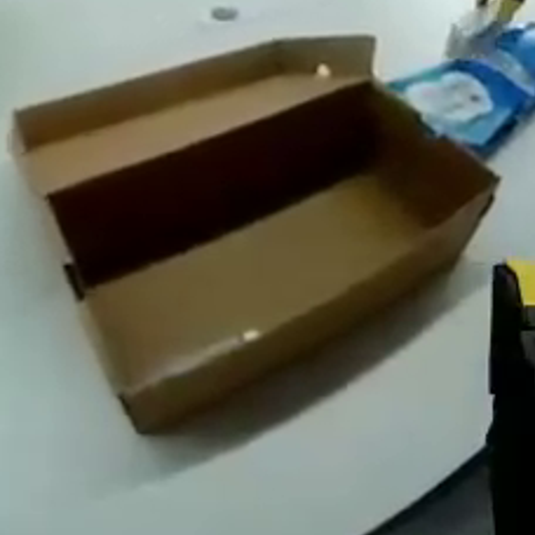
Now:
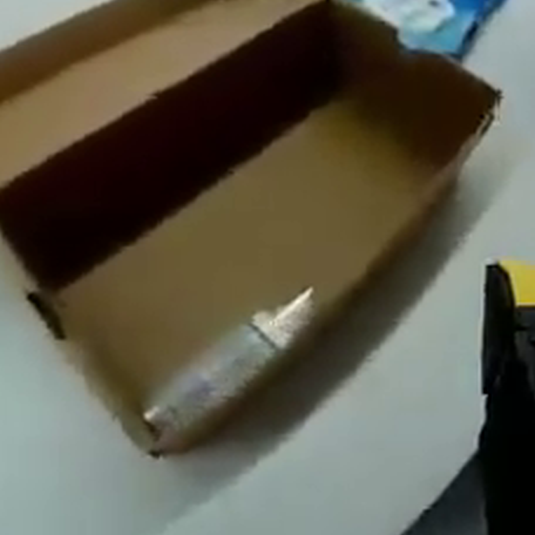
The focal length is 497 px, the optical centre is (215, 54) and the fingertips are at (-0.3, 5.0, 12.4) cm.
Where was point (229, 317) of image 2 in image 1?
[225, 330]
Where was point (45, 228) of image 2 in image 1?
[94, 231]
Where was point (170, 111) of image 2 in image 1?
[217, 156]
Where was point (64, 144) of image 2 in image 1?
[123, 164]
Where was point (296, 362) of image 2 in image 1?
[275, 378]
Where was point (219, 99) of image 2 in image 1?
[258, 154]
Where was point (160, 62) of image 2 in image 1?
[216, 117]
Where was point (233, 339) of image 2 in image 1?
[222, 341]
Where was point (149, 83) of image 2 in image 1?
[201, 130]
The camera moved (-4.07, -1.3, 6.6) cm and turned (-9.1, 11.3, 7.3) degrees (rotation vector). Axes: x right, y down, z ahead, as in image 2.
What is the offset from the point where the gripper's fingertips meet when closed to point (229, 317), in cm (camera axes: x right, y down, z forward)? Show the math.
Same point in image 1: (225, 330)
Lens distortion: too large to triangulate
Depth by eye ≈ 26.8 cm
Right of the camera ≈ 0.8 cm
Down from the camera ≈ 15.8 cm
From the fingertips = (right, down, depth) - fingertips = (0.8, 15.8, 26.8) - (-0.3, 5.0, 12.4) = (1.1, 10.8, 14.4) cm
Would closing now pinch that exact spot? no
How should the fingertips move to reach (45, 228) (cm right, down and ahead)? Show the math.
Same point in image 1: (94, 231)
Lens distortion: significant, but it mostly cancels in the depth
Corrected for the turn = (94, 231) rotated by (9.1, -11.3, -7.3) degrees = (12, 175)
Shift in y = 175 - 228 = -53 px
Pixels from centre = 175 - 54 = 121 px
Depth = (focal length * move down - pixels from centre * move ahead) / shift = (497 * (-1.3) - 121 * 6.6) / (-53) = (-646.1 - 798.6) / (-53) = -1444.7 / (-53) = 27.3 cm
Right of the camera ≈ -10.2 cm
Down from the camera ≈ 10.5 cm
From the fingertips = (right, down, depth) - fingertips = (-10.2, 10.5, 27.3) - (-0.3, 5.0, 12.4) = (-9.9, 5.5, 14.9) cm
Would closing now pinch that exact spot? no
